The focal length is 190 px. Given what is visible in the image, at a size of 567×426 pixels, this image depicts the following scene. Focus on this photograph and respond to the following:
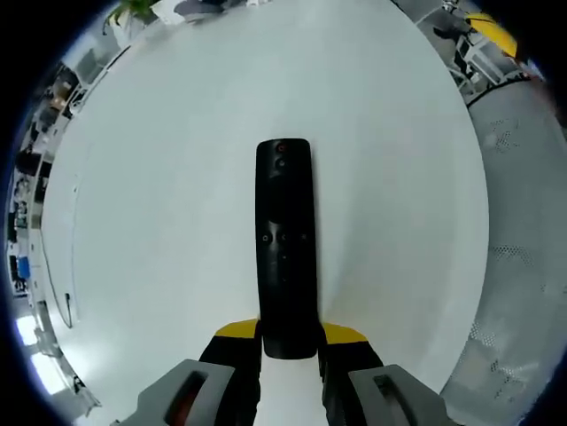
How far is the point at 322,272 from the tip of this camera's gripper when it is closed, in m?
0.030

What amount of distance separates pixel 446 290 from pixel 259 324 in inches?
6.12

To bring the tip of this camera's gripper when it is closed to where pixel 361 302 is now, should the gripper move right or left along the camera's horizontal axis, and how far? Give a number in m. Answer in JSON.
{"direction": "right", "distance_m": 0.050}

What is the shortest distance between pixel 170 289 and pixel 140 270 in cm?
4.2

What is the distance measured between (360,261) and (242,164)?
0.109 m

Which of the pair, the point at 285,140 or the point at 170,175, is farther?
the point at 170,175

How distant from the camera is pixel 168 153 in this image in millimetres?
134

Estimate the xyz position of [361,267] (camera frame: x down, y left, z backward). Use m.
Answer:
(0.026, -0.047, -0.121)

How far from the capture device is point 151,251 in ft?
0.422

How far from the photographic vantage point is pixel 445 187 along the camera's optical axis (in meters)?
0.122

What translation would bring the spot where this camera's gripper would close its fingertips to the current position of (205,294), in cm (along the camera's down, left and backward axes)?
(-0.1, 6.4, 0.0)

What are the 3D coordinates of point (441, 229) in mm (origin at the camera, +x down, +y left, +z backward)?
(0, -123, -120)

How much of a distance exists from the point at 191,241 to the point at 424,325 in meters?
0.203

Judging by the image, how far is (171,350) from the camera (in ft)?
0.402

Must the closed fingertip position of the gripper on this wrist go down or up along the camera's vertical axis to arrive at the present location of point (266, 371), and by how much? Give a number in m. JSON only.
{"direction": "down", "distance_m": 0.064}

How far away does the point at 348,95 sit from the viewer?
0.131m

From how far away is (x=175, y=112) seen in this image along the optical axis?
137 mm

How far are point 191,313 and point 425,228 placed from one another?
198mm

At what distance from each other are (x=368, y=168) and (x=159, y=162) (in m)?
0.182

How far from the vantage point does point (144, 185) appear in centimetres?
13.3

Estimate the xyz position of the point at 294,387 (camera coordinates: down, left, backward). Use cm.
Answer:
(13.3, -0.1, -11.6)

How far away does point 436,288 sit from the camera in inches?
4.61

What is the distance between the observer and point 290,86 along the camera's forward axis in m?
0.133
